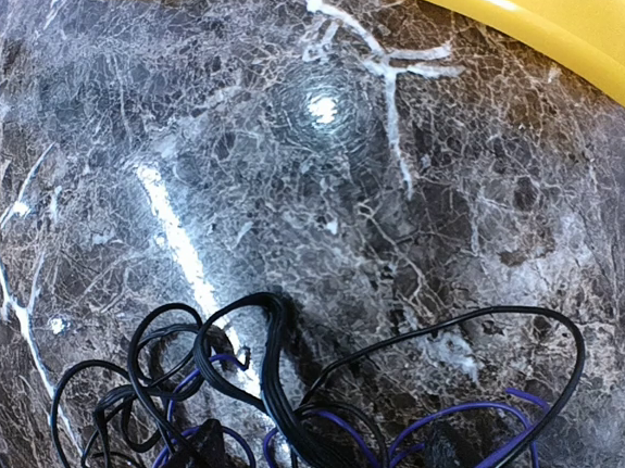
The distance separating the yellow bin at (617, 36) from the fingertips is 13.4 cm.
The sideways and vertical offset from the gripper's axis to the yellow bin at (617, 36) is 7.5 cm to the right and 10.9 cm up.
